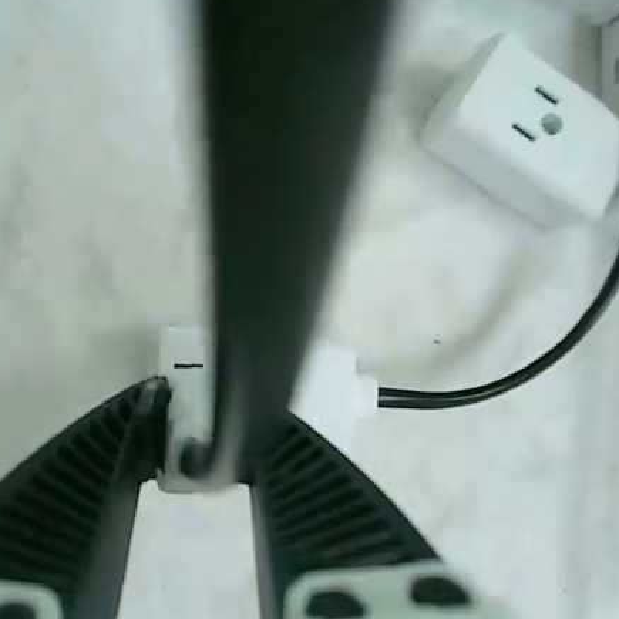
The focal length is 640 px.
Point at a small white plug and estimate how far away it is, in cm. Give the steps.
Location: (517, 125)
Opposite edges: (455, 83), (612, 193)
Apparent size = √((612 - 455)² + (193 - 83)²) = 192 px
Physical size ≈ 4.8 cm
Depth = focal length × physical size / apparent size = 640 × 4.8 / 192 = 16.0 cm
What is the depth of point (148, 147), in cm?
17.3
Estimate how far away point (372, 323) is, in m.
0.173
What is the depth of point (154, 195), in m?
0.171
